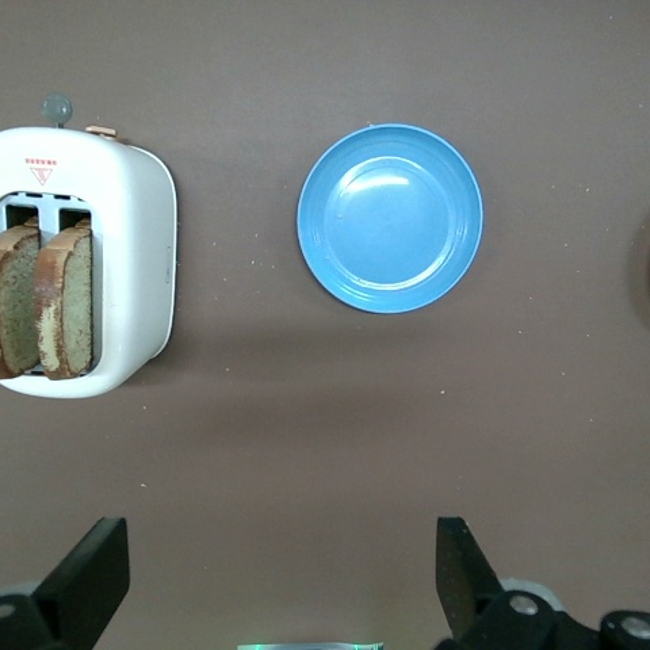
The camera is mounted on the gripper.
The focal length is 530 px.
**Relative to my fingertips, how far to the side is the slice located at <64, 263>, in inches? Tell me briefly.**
Maybe 6.5 inches to the left.

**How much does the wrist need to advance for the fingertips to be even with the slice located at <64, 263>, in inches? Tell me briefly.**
Approx. 8.1 inches.

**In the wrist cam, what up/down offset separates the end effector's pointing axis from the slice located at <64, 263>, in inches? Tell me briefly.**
Estimate: 3.6 inches up.

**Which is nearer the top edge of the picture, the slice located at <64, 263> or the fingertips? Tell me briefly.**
The slice located at <64, 263> is nearer the top of the picture than the fingertips.

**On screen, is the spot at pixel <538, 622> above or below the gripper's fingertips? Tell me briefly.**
The spot at pixel <538, 622> appears below the gripper's fingertips in the frame.

